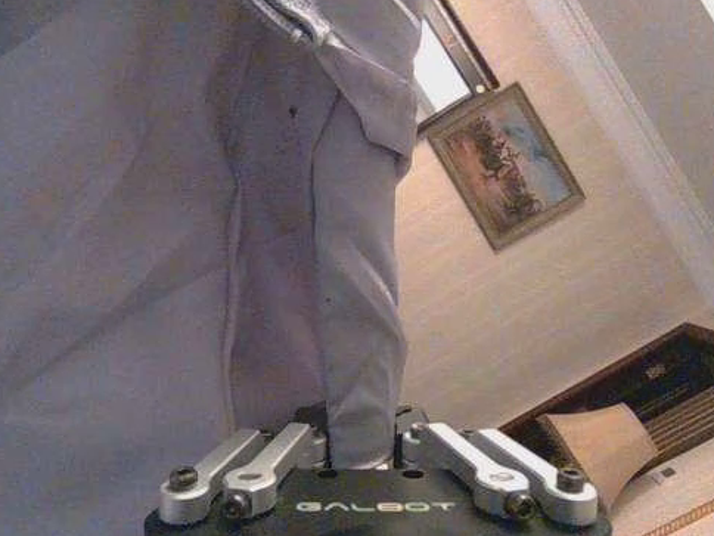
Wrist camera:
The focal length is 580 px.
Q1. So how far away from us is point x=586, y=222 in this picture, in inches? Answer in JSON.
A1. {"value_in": 141.3}

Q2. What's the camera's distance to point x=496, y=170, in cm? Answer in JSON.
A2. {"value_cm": 358.4}

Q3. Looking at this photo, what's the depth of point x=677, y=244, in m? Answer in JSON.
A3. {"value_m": 3.567}

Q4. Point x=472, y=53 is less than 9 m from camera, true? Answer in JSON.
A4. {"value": true}

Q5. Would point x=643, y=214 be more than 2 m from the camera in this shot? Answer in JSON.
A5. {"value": true}

